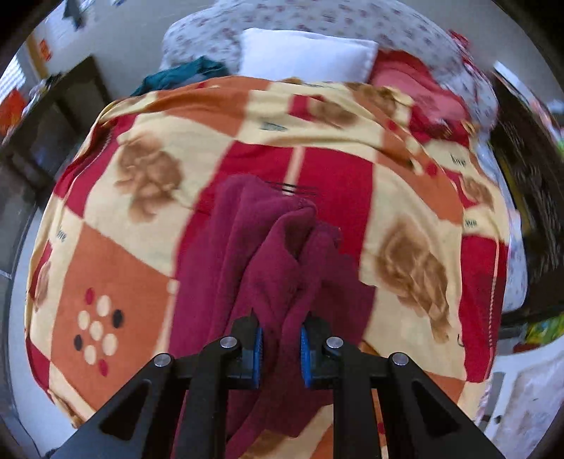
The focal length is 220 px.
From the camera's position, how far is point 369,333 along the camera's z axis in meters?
0.230

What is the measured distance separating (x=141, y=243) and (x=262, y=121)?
0.293 m

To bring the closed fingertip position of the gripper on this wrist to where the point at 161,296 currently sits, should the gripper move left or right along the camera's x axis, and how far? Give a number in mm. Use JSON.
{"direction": "left", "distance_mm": 161}

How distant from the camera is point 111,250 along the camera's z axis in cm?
28.1

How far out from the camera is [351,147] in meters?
0.314

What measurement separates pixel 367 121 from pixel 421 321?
1.130 ft

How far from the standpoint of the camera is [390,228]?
0.973 ft

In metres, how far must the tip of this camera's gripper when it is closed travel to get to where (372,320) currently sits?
0.166

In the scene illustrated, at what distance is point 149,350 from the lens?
24.0 centimetres

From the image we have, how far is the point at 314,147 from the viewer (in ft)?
1.064

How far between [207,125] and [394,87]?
1.733 feet

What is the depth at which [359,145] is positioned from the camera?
31.4 cm

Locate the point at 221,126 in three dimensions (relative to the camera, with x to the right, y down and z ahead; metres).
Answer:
(-0.107, -0.221, 0.360)

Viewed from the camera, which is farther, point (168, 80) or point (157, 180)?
point (168, 80)

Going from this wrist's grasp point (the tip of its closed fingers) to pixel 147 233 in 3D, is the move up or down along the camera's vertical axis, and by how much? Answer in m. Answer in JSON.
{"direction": "up", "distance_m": 0.051}

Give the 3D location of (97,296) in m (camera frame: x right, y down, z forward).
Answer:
(-0.310, 0.090, 0.267)

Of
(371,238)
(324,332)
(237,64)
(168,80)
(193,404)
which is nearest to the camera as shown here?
(193,404)

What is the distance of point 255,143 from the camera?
0.352 metres

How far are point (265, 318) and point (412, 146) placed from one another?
1.501 feet

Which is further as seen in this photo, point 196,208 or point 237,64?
point 237,64

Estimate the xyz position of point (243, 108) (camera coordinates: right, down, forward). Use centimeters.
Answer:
(-6.7, -25.8, 35.2)

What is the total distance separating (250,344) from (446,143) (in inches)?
26.05

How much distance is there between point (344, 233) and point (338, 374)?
24.5cm

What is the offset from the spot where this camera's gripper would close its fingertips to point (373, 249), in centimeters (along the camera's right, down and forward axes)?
(13.6, -2.8, 16.2)

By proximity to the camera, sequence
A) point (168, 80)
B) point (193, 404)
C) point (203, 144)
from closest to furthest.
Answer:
point (193, 404) < point (203, 144) < point (168, 80)

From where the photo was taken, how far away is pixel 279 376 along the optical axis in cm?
9.2
